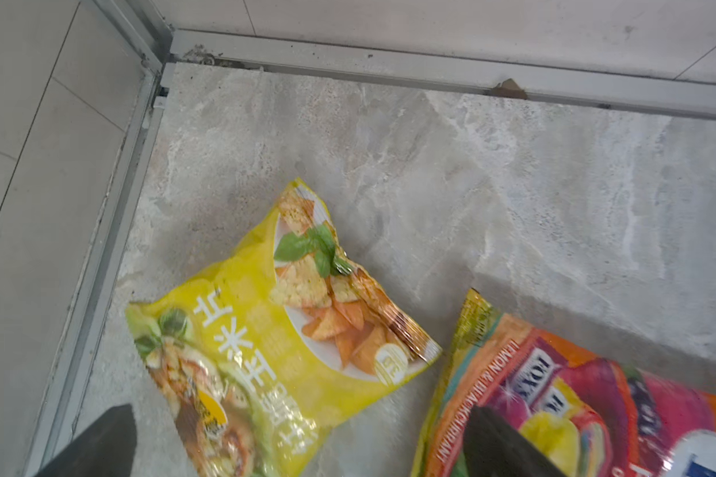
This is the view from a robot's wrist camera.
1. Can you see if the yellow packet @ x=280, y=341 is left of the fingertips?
Yes.
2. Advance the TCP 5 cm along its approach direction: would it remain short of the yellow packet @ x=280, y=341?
Yes.
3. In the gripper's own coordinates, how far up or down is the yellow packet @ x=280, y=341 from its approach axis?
5.8 cm down.
